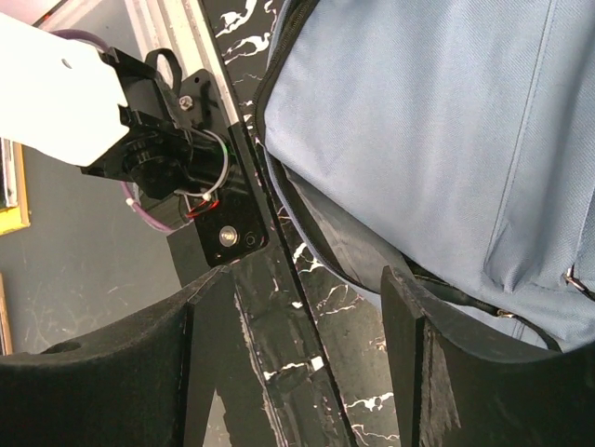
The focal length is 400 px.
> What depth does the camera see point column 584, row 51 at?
0.213 meters
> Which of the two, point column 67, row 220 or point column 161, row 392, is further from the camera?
point column 67, row 220
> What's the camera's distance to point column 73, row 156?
0.269 meters
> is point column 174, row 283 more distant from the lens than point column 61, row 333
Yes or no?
no
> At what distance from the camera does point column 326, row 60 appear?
0.289 meters
